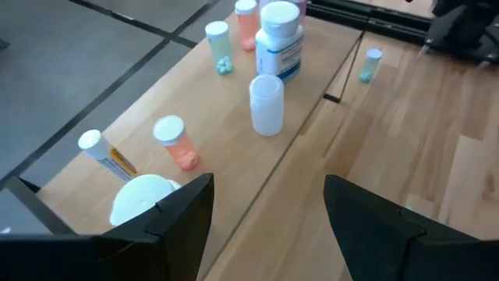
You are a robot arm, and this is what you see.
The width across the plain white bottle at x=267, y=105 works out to 3 centimeters.
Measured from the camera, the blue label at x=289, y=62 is 29 centimeters away.
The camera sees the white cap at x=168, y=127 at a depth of 21 centimeters.
